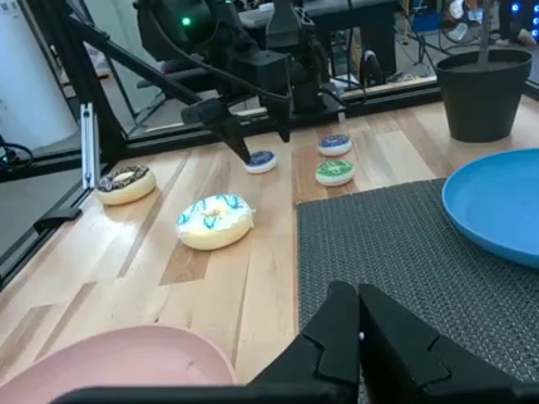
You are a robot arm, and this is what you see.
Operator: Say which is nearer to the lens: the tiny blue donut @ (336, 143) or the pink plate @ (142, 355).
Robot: the pink plate
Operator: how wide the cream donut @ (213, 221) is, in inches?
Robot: 3.1 in
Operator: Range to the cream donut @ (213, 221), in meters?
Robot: 0.427 m
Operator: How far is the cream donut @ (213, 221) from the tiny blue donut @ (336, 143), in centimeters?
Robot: 24.1 cm
